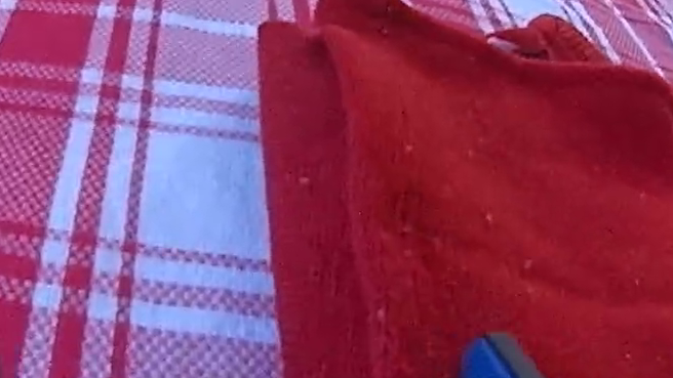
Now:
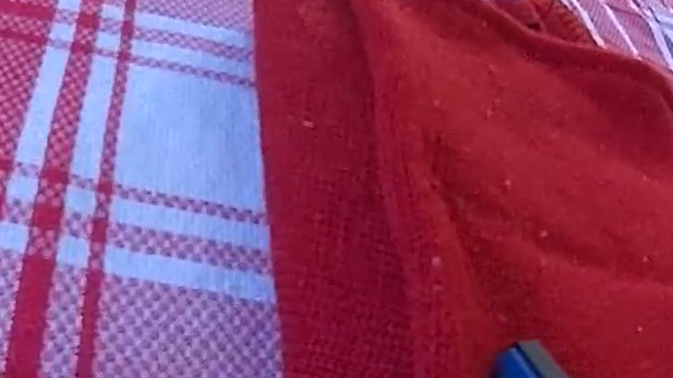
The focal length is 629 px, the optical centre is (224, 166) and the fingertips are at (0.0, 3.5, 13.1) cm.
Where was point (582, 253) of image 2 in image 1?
[570, 283]
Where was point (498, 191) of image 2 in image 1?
[479, 228]
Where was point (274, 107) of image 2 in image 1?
[275, 166]
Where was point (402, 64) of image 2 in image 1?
[376, 114]
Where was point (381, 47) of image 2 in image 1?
[354, 100]
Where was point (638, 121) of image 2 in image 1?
[638, 137]
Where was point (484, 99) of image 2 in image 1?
[467, 138]
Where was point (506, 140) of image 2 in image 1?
[490, 177]
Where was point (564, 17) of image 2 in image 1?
[570, 40]
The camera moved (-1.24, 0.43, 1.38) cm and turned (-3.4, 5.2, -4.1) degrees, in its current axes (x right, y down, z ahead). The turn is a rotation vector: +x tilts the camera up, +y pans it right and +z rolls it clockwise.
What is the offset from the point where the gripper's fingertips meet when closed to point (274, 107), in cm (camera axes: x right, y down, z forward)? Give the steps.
Match in image 1: (275, 166)
Lens distortion: small
Without the rotation = (275, 166) rotated by (3.4, -5.2, 4.1) degrees = (219, 130)
Parallax in x = 219 - 274 = -55 px
Pixels from centre = 219 - 224 = -5 px
Depth = (focal length * move right - pixels from centre * move ahead) / parallax = (629 * (-1.24) - (-5) * 1.38) / (-55) = (-779.96 - (-6.9)) / (-55) = -773.06 / (-55) = 14.1 cm
Right of the camera = (x - centre x) * depth / focal length = (274 - 224) * 14.1 / 629 = 1.1 cm
Down from the camera = (y - centre y) * depth / focal length = (107 - 166) * 14.1 / 629 = -1.3 cm
Offset = (right, down, depth) - fingertips = (1.1, -1.3, 14.1) - (0.0, 3.5, 13.1) = (1.1, -4.8, 1.0) cm
Between the fingers? no
